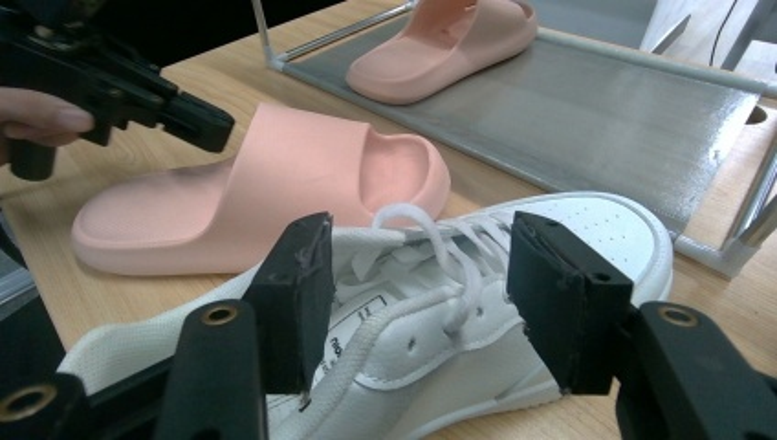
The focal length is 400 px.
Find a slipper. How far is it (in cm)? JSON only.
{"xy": [277, 184], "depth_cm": 22.3}
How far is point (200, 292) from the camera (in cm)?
25.5
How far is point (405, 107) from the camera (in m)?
0.393
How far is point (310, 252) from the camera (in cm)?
8.2
